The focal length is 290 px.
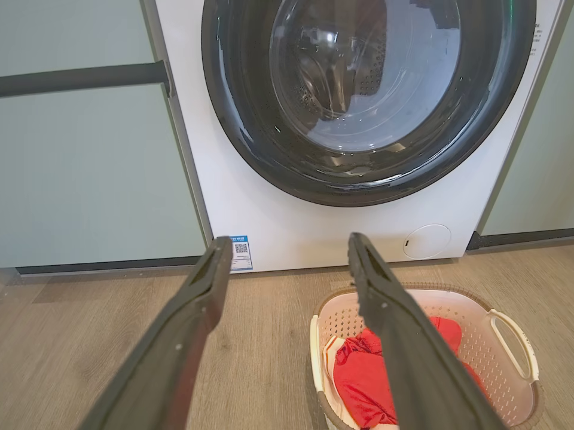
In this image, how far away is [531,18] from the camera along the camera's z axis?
1.235 feet

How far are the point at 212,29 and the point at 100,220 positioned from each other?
45.5 cm

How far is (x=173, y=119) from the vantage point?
0.495 m

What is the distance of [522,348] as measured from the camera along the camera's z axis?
0.386 metres

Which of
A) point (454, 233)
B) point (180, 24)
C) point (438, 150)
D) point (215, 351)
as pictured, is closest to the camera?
point (180, 24)

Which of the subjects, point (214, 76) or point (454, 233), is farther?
point (454, 233)

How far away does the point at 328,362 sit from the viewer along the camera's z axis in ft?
1.648

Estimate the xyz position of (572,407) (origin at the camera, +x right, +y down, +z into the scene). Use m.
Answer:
(0.489, 0.333, 0.462)

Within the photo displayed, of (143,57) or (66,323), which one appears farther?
(66,323)

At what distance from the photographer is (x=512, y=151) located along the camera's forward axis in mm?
563

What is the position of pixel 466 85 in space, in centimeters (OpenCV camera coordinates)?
(28.7, -20.7, 44.4)

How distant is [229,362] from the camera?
0.575 m

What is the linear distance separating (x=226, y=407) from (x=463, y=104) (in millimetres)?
649

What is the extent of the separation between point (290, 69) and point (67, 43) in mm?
329

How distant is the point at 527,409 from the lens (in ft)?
1.163

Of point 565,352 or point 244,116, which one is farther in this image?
point 565,352

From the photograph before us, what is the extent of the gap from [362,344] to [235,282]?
34.6 cm

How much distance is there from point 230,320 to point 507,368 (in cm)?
50.6

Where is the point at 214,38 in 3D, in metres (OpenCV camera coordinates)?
(-0.097, -0.240, 0.390)

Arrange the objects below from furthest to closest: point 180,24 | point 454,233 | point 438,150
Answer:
point 454,233 → point 438,150 → point 180,24

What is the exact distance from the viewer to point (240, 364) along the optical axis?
0.571 meters

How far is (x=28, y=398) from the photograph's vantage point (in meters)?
0.546

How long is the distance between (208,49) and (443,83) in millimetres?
369
